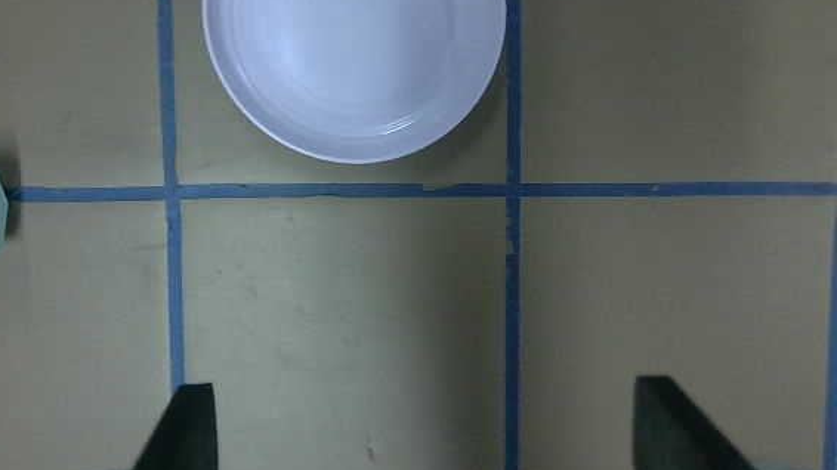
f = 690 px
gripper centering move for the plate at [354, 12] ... 2.5 centimeters left; 11.6 centimeters up
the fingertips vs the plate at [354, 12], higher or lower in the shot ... lower
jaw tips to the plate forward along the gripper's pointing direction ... 33.0 centimeters
